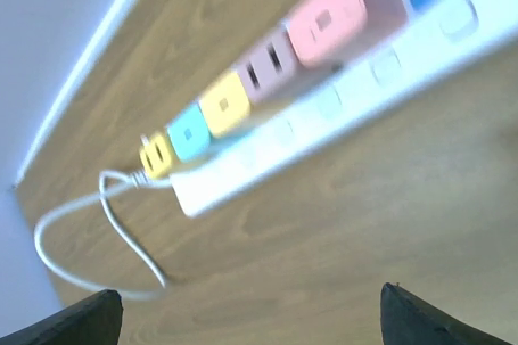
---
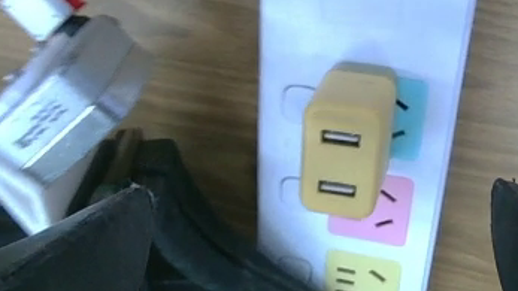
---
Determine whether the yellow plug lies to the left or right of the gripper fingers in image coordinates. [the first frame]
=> Left.
